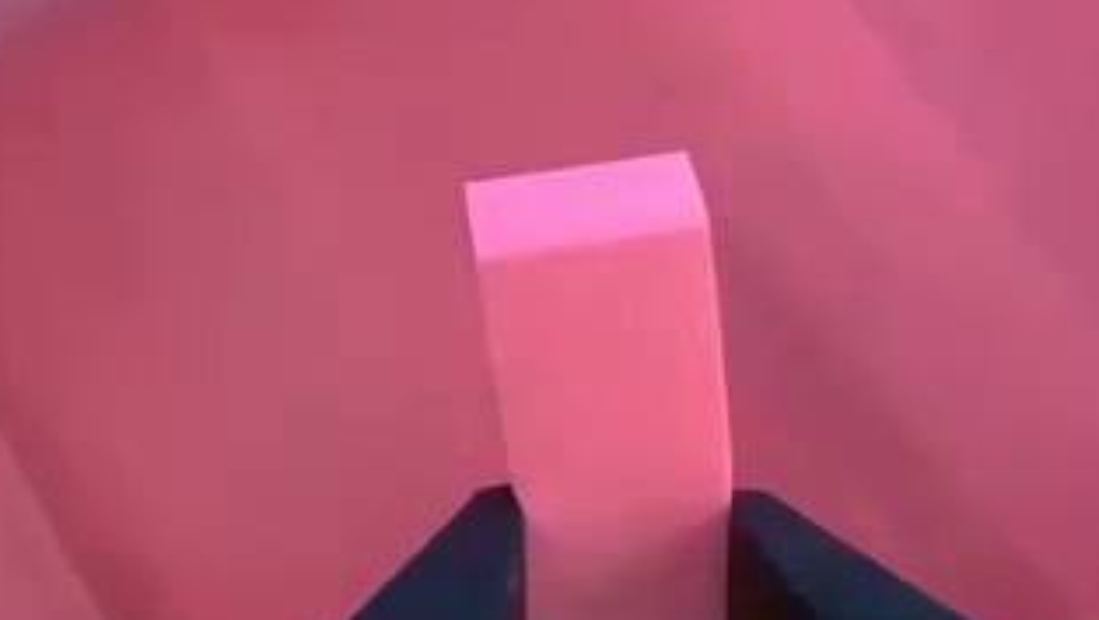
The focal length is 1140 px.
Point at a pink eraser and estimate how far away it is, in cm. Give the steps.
Pixel: (596, 274)
Edges: (504, 447), (725, 416)
Span in pixels = sqrt((725 - 504)^2 + (447 - 416)^2) = 223 px
True span ≈ 1.9 cm
Depth = focal length * true span / span in pixels = 1140 * 1.9 / 223 = 9.7 cm
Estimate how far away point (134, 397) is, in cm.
16.9
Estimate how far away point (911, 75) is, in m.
0.177
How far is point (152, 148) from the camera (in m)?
0.175
